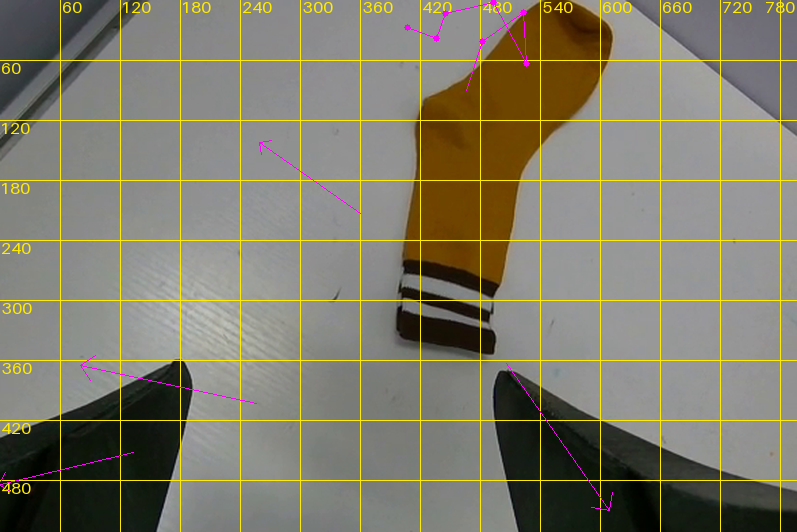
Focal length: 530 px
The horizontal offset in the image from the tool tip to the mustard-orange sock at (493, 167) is 0.101 metres right.
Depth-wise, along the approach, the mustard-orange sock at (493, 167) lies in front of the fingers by 0.261 metres.
